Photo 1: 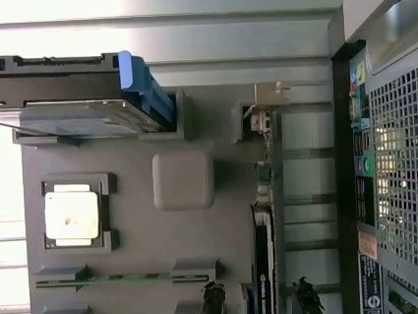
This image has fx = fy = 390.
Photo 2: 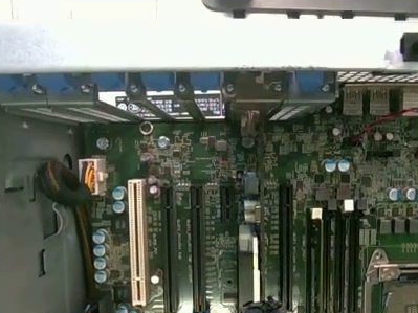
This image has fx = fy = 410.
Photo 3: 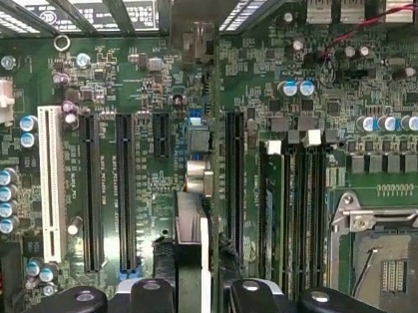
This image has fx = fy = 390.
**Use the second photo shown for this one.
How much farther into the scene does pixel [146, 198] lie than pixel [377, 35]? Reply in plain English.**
Just about 151 mm.

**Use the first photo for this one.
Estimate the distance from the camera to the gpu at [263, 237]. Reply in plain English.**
That's 248 mm.

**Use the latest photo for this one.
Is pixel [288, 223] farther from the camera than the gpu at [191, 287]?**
yes

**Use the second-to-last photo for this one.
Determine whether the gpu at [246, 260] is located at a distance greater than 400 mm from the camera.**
no

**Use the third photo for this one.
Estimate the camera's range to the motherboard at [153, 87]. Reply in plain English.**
I'd estimate 217 mm.

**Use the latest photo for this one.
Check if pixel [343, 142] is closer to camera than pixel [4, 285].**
no

